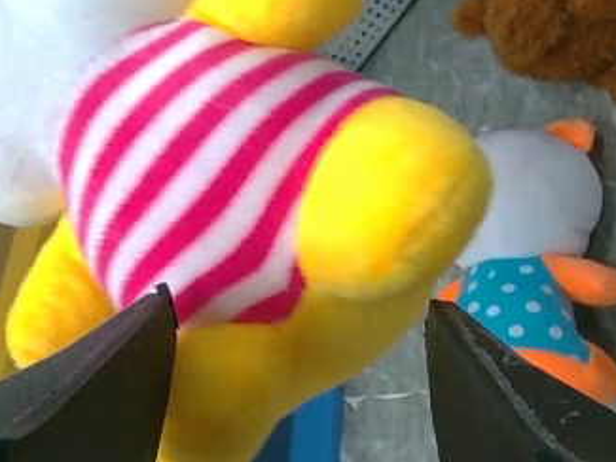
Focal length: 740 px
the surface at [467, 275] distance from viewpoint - 47 cm
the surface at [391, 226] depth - 13 cm
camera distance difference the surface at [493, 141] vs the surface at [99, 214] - 32 cm
